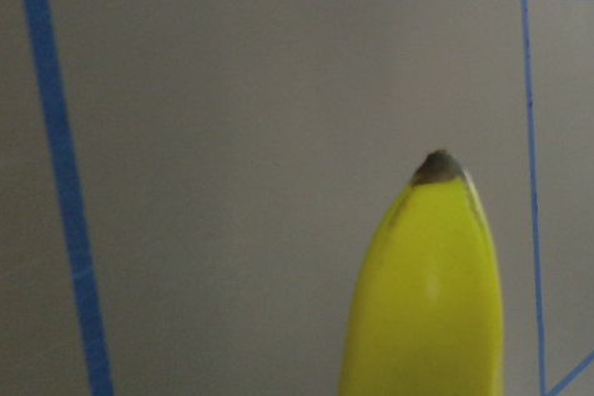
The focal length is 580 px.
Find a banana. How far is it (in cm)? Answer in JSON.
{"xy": [426, 335], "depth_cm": 11.5}
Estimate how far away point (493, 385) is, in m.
0.12
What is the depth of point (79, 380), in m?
0.26
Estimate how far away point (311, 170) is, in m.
0.35
